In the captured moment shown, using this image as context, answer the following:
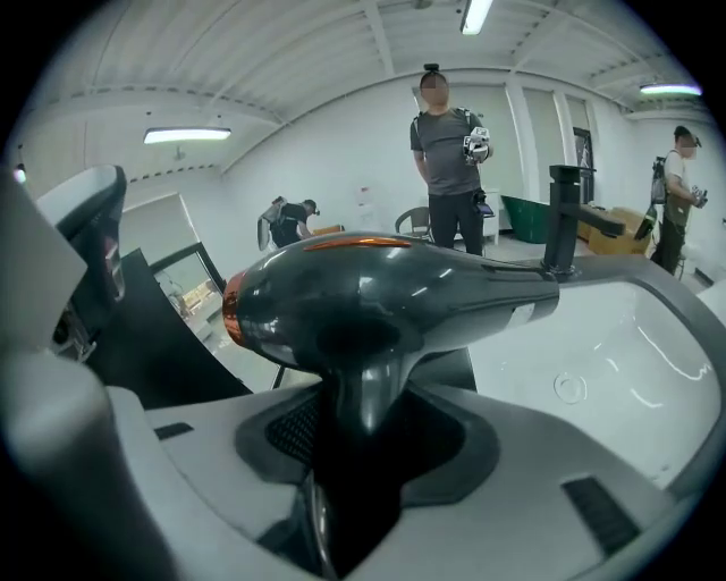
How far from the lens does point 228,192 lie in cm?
285.8

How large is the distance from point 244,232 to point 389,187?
3.317m

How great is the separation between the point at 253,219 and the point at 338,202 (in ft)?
6.598

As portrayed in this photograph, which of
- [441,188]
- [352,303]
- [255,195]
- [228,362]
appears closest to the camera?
[352,303]

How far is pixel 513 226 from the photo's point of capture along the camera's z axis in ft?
6.643

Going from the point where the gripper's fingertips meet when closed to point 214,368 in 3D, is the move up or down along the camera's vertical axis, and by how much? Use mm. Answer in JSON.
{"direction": "down", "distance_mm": 184}

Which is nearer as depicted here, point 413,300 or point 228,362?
point 413,300

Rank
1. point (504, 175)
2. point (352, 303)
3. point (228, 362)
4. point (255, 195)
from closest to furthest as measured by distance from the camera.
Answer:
point (352, 303), point (228, 362), point (504, 175), point (255, 195)

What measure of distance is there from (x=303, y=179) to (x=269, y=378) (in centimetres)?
304.6

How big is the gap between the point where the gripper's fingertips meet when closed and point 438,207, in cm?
127.7

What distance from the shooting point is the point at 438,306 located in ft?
0.234

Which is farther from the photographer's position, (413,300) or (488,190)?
(488,190)

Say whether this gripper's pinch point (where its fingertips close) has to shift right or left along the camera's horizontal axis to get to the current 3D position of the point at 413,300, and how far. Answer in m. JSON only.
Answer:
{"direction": "right", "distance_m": 0.027}

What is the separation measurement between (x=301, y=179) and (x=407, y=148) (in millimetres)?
1857

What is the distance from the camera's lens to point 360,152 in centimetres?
222.6

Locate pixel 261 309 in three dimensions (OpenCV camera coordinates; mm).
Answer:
(-48, 7, 72)

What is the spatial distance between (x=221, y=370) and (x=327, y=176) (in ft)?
10.001

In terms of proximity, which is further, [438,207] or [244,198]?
[244,198]

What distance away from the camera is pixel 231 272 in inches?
128.59

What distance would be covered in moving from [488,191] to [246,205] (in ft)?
14.339

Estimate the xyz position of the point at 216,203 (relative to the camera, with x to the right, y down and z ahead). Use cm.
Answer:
(-323.4, -193.7, 272.0)

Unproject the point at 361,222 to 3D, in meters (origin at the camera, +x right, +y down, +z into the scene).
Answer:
(-0.078, -1.102, 2.550)

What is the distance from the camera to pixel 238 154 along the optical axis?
7.623ft

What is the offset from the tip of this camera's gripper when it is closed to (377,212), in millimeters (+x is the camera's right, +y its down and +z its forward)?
(174, -1292, 2364)

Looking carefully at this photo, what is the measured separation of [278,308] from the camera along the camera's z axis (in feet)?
0.232

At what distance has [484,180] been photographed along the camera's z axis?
2.120 metres

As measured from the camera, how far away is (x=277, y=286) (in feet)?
0.233
